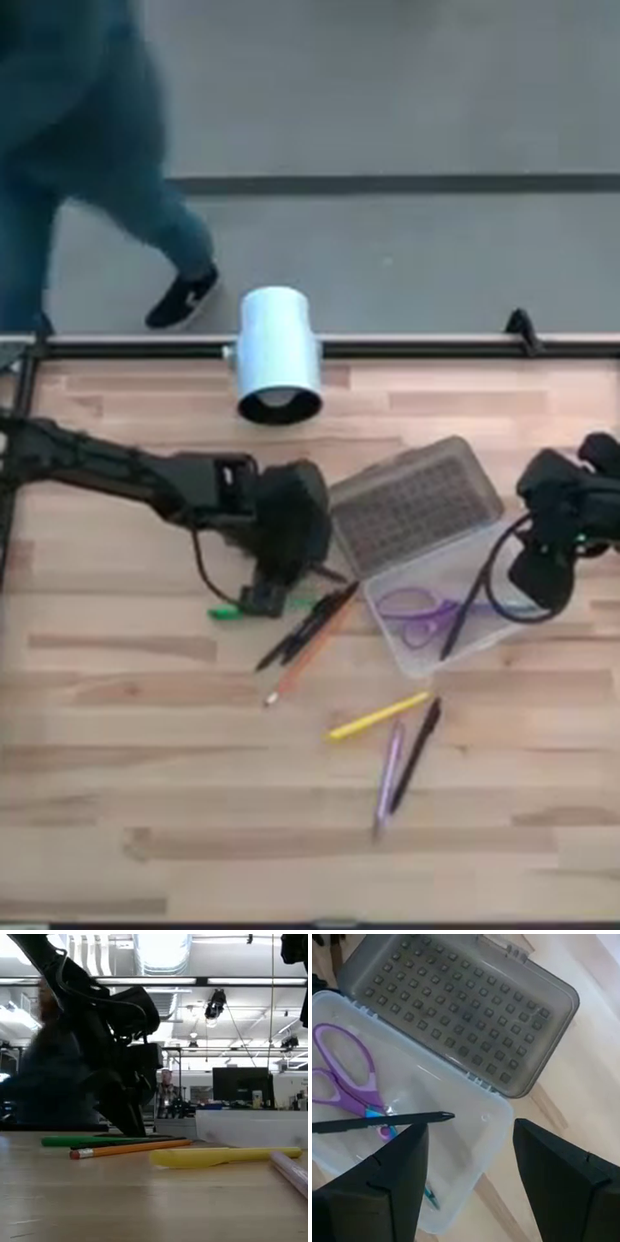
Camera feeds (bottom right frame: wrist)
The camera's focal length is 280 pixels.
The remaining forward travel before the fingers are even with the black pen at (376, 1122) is 5.7 in.
